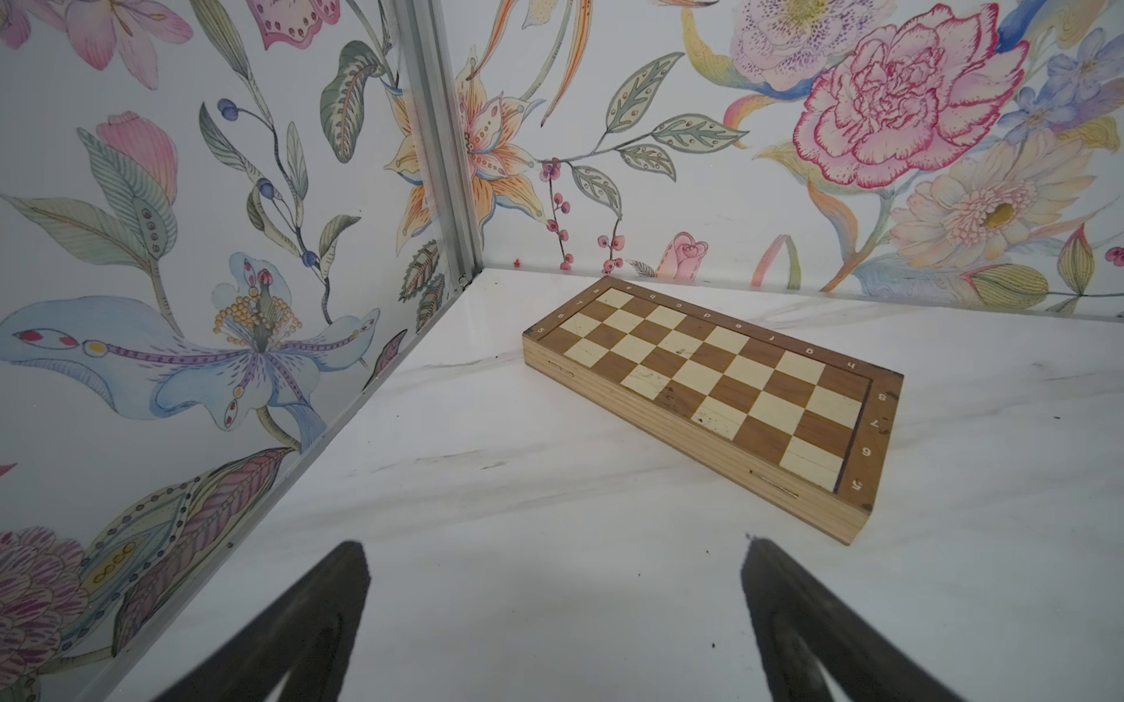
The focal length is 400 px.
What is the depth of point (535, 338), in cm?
31.6
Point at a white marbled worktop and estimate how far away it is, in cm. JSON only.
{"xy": [487, 499], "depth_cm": 24.0}
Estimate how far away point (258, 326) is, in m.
0.29
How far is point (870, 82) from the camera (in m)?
0.34
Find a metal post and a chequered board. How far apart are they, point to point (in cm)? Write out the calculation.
Metal post: pixel (435, 139), depth ≈ 44.3 cm
Chequered board: pixel (711, 389), depth ≈ 25.9 cm
Offset in the image plane ≈ 33.9 cm
Depth offset = 44.3 − 25.9 = 18.4 cm
Straight-line distance = √(offset in the image plane² + depth offset²) = √(33.9² + 18.4²) = 38.6 cm
